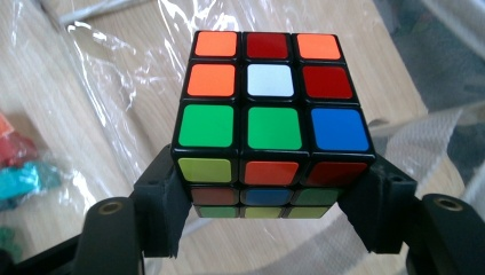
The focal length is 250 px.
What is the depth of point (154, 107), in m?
0.256
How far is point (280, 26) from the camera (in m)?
0.298
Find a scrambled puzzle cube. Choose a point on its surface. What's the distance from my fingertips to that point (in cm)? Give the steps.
Where the fingertips would meet: pixel (261, 152), depth ≈ 11.2 cm
Scrambled puzzle cube: pixel (269, 120), depth ≈ 7.3 cm
Ahead = object depth - fingertip depth = 7.3 - 11.2 = -3.9 cm
Right of the fingertips ≈ -0.1 cm
Down from the fingertips ≈ -1.1 cm
Straight-line distance = √(ahead² + right² + down²) = √((-3.9)² + (-0.1)² + (-1.1)²) = 4.1 cm
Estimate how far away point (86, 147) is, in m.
0.238
